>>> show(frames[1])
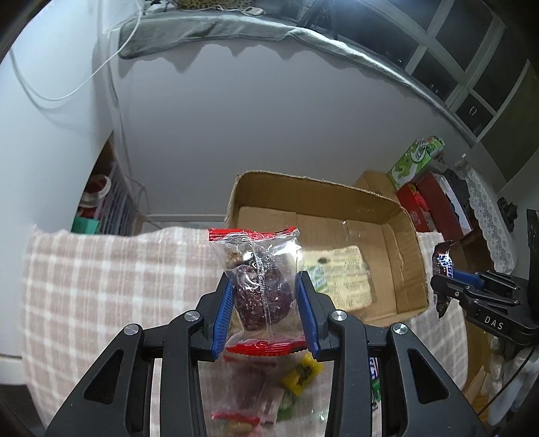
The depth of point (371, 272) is twenty-seven centimetres.
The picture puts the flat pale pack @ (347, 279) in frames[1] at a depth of twenty-one centimetres.
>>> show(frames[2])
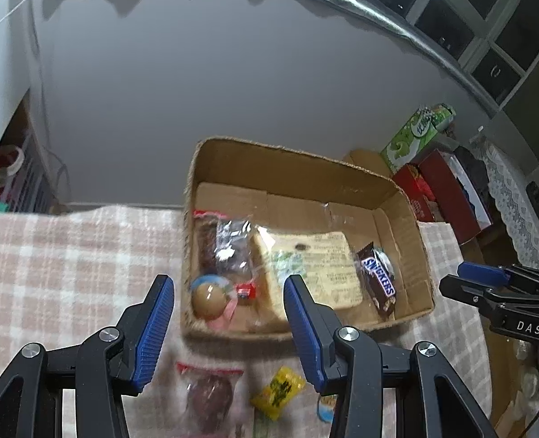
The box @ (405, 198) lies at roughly thirty-two centimetres from the camera.
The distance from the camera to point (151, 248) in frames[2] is twenty-three centimetres.
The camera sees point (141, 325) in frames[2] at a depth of eight centimetres.
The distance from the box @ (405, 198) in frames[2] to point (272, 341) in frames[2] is twenty-three centimetres.
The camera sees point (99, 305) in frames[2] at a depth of nineteen centimetres.
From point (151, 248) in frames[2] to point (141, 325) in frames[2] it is seventeen centimetres.
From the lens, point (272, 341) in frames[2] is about twenty-three centimetres away.
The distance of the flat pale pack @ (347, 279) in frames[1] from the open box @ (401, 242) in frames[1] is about fourteen centimetres.
